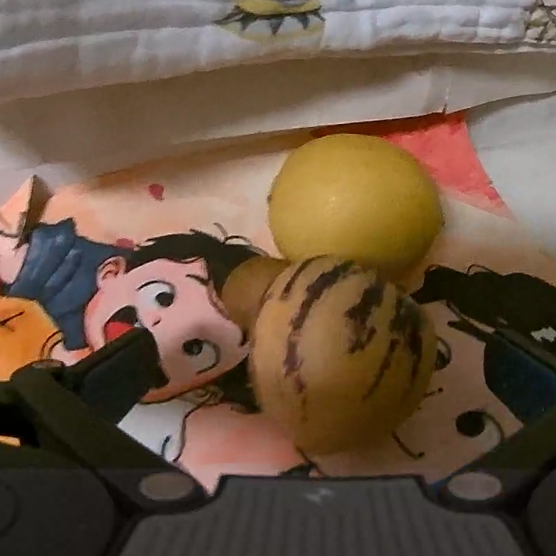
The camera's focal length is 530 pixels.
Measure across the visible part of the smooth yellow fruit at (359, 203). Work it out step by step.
Real span ~ 6.3 cm
Edge pixels: (271, 187), (445, 219)
Span in pixels = sqrt((445 - 271)**2 + (219 - 187)**2) = 177 px
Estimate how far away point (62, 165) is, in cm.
20.0
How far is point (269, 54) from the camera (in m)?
0.161
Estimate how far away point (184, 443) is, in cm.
14.6
